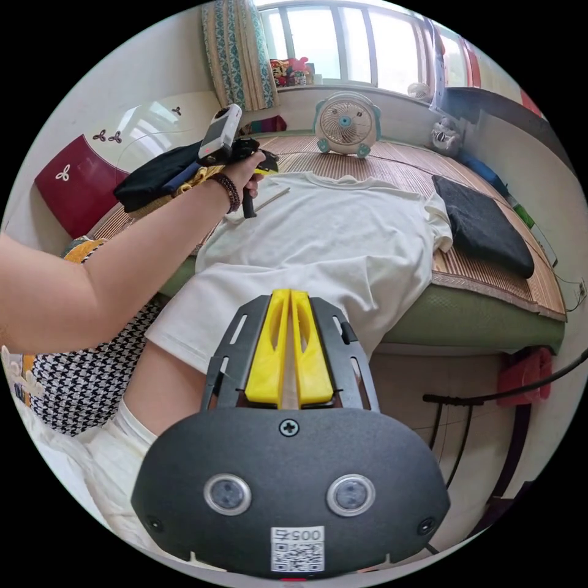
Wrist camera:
point (x=234, y=374) depth from viewpoint: 6 centimetres
sensor-to-point (x=413, y=267) distance: 24 centimetres
point (x=344, y=150) to point (x=307, y=187) dist: 39 centimetres
larger camera distance point (x=331, y=218) or point (x=344, y=150): Point (x=344, y=150)
